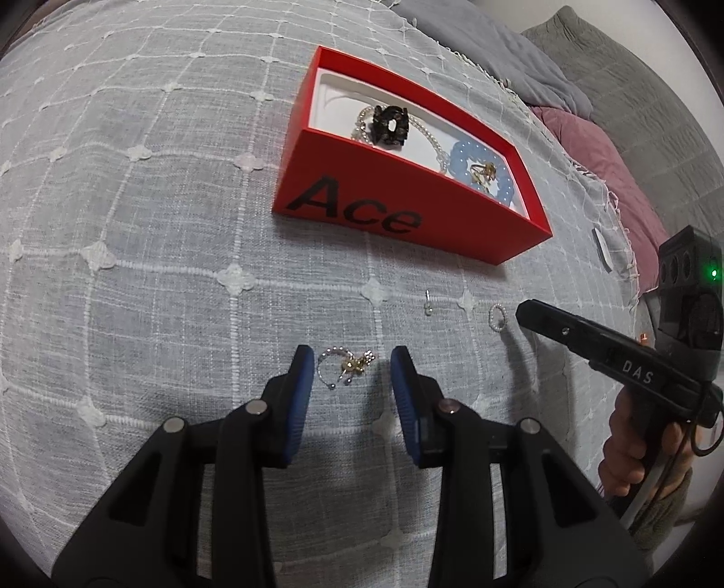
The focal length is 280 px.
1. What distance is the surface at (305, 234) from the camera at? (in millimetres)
142 mm
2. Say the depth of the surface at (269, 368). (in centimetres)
11.2 cm
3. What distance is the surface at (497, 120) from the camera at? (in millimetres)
348 mm
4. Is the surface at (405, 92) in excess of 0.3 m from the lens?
No
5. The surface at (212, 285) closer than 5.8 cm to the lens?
No
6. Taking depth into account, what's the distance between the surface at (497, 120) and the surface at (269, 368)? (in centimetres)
47.0 cm
